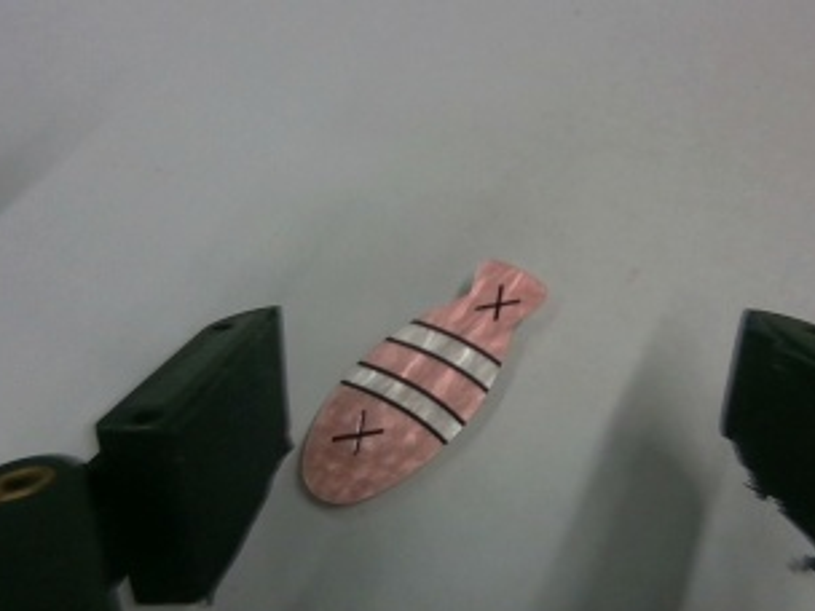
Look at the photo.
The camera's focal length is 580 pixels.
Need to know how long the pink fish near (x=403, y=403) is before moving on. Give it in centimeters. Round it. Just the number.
6
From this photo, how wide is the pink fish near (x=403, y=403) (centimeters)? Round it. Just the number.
2
